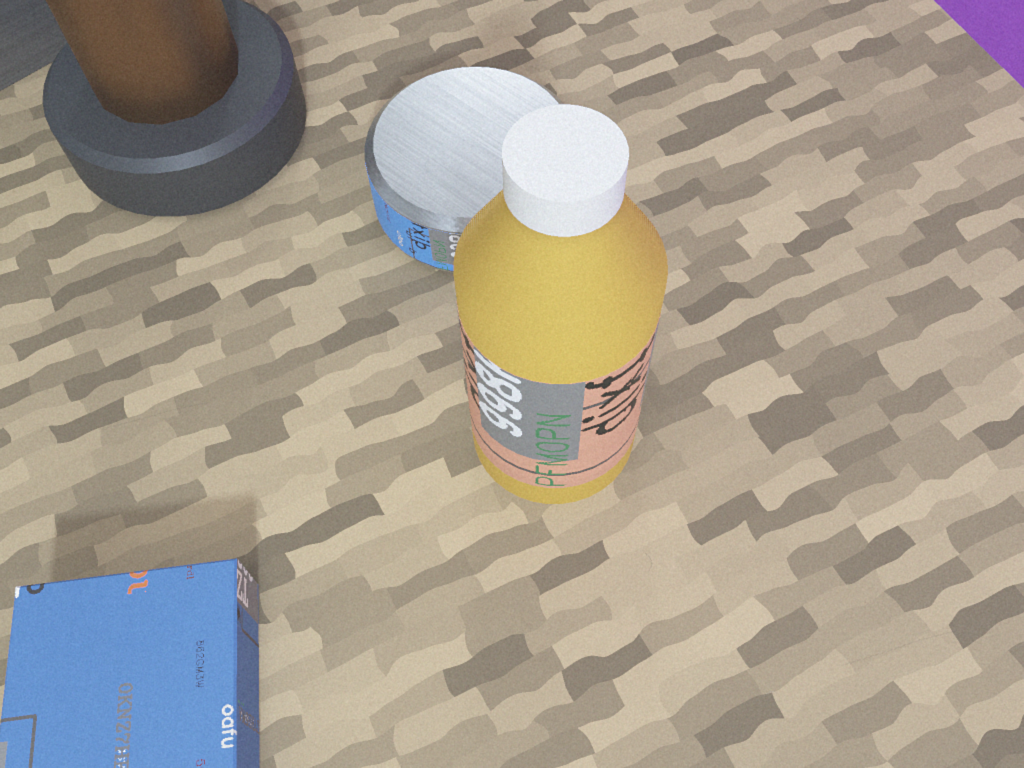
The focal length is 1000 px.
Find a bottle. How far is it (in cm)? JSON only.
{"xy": [558, 308], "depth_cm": 25.4}
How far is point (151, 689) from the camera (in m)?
0.295
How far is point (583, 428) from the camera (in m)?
0.301
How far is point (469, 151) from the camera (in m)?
0.385
